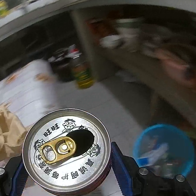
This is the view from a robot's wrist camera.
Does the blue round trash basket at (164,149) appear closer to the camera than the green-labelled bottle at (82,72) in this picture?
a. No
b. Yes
b
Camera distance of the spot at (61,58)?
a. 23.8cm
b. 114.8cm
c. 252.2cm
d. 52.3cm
b
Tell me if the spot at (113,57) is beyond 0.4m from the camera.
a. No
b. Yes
b
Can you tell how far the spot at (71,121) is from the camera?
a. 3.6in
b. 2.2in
a
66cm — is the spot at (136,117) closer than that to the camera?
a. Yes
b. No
b
